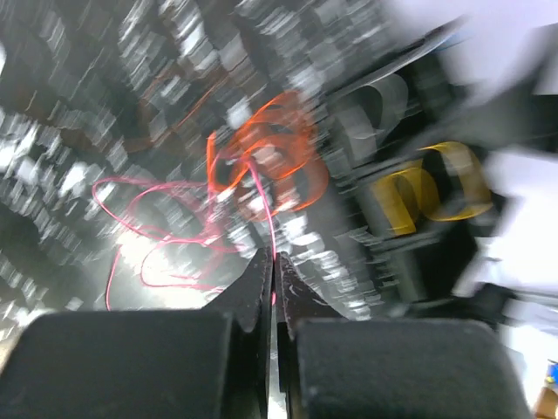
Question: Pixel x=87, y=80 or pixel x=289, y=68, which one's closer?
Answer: pixel x=87, y=80

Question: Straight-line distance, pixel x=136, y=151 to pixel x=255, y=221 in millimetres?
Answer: 153 mm

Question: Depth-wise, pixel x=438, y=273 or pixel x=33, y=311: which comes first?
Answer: pixel x=33, y=311

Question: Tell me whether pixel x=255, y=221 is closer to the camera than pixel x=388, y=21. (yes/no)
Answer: yes

